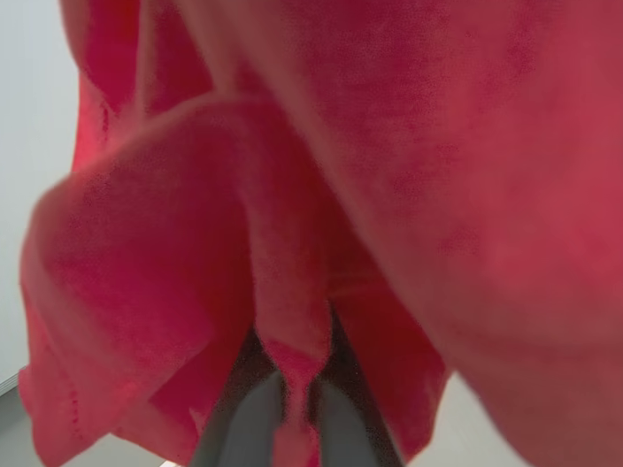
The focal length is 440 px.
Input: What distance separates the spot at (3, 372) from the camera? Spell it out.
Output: forty-nine centimetres
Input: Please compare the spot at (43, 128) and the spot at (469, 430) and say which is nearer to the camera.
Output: the spot at (43, 128)
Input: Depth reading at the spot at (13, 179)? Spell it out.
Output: forty-two centimetres
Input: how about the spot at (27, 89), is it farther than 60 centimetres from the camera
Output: no
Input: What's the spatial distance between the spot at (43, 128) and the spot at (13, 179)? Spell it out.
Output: six centimetres
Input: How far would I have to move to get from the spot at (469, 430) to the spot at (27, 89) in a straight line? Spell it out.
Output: sixty-three centimetres
